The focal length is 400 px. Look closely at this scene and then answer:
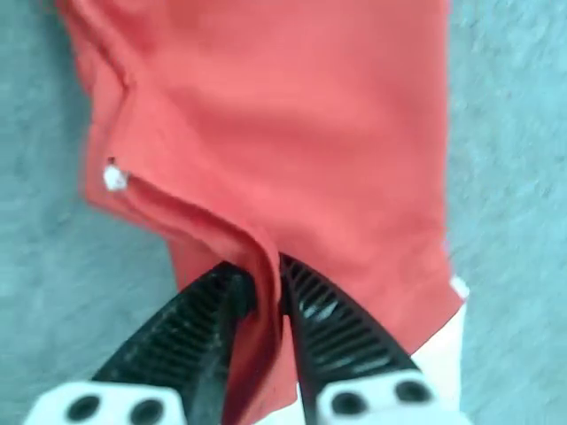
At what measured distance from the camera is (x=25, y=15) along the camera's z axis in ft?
0.402

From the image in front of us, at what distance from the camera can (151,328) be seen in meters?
0.097

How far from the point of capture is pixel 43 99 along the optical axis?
132 mm

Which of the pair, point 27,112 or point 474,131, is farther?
point 474,131

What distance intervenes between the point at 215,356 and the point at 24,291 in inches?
3.90

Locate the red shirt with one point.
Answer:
[292,133]

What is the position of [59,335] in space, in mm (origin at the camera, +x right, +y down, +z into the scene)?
(-89, 52, 164)

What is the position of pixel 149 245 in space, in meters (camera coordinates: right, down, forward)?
(-0.052, 0.015, 0.161)

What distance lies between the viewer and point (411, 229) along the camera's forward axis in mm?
186

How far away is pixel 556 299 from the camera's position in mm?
312

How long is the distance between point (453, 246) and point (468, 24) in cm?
12.1

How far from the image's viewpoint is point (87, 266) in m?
0.157

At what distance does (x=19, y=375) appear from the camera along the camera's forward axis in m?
0.163

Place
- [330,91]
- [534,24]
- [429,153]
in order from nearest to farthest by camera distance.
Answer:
[330,91]
[429,153]
[534,24]

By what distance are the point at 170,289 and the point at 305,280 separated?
0.251 ft

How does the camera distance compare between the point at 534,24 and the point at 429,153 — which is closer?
the point at 429,153

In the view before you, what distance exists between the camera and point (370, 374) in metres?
0.082
